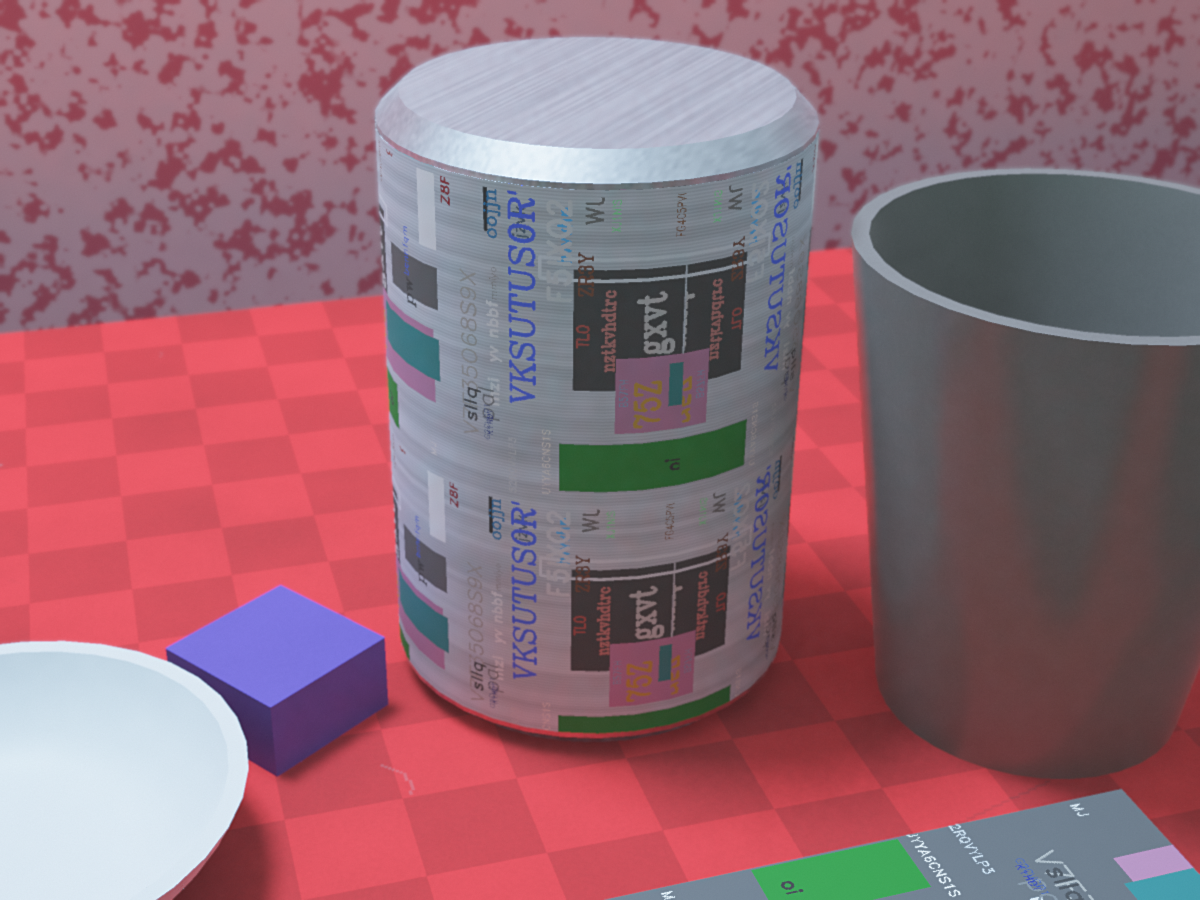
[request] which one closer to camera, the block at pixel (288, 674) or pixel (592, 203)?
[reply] pixel (592, 203)
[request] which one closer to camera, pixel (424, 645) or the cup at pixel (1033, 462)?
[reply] the cup at pixel (1033, 462)
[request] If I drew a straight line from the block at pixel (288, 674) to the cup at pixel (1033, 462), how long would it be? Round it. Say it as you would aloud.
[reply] thirteen centimetres
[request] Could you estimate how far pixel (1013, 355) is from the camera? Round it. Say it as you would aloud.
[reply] twenty-six centimetres
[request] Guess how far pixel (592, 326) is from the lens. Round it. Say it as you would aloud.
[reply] twenty-seven centimetres
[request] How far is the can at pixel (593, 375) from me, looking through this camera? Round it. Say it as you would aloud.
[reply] twenty-seven centimetres
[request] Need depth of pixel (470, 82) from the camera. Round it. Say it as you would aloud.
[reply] twenty-nine centimetres
